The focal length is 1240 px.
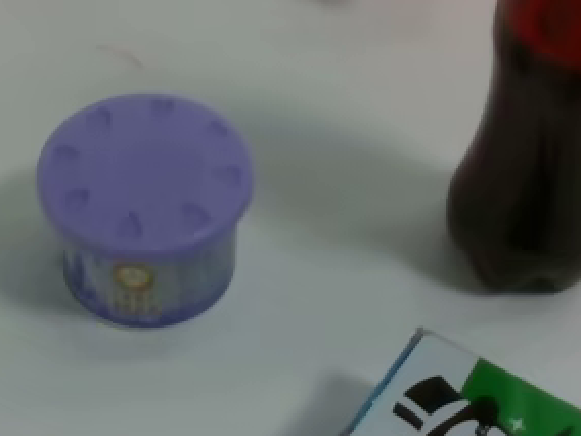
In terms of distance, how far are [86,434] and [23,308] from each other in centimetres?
6.2

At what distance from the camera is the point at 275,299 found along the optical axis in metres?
0.473

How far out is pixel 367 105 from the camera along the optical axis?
549 mm

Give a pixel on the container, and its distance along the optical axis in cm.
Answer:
(144, 209), 42.6 cm

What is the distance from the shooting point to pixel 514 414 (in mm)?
392

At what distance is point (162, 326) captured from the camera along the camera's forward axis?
460 millimetres

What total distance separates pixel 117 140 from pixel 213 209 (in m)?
0.046

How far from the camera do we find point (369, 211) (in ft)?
1.664

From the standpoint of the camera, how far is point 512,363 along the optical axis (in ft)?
1.511

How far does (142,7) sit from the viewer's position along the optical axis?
0.584 meters

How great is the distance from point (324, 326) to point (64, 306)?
0.323 feet

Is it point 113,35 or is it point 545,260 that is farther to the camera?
point 113,35

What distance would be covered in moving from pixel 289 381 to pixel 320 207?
0.087 m

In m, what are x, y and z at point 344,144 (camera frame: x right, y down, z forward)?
(0.023, -0.031, 0.532)

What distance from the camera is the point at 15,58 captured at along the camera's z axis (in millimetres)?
554

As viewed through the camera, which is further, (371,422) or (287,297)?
(287,297)

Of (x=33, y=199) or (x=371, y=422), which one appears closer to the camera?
(x=371, y=422)

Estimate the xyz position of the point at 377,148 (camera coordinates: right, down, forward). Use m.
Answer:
(0.037, -0.029, 0.532)
